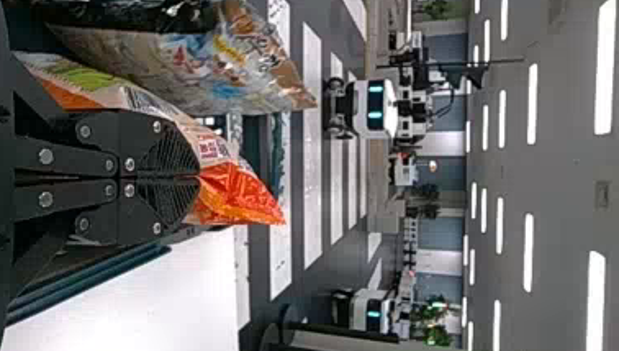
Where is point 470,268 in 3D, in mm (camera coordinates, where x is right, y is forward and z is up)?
(5533, 12089, -3182)

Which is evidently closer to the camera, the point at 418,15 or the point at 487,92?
the point at 487,92

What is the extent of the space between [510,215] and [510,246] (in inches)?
24.19

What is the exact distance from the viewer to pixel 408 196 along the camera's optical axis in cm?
1505.4

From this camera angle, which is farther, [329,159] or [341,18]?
[341,18]

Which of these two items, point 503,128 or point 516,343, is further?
point 503,128

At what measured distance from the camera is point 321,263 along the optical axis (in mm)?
3826

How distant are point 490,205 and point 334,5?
23.222ft

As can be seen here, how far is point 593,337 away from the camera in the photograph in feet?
11.328

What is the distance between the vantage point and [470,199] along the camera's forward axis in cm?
1263.7

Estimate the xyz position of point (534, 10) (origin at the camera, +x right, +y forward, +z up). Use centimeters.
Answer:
(361.0, 563.4, 264.4)

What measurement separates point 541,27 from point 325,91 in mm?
3824

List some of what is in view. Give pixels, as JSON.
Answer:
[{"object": "orange bag", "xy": [238, 197]}]

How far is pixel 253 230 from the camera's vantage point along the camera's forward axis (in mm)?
2311

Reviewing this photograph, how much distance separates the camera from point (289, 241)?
114.81 inches

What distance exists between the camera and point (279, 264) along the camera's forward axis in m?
2.727

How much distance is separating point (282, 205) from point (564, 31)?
170.64 inches

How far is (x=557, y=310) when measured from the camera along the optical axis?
445.4 cm
